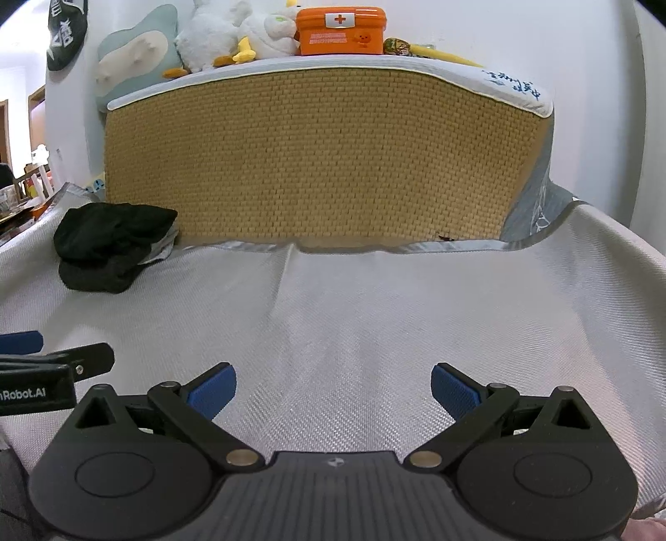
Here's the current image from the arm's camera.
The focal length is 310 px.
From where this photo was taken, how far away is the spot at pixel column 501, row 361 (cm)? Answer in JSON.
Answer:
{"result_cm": 35.5}
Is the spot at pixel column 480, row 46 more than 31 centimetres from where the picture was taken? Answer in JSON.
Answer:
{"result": true}
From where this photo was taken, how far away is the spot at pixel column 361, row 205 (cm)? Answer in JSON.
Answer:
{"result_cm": 61.1}
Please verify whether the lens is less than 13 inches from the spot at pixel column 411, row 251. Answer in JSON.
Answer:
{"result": false}
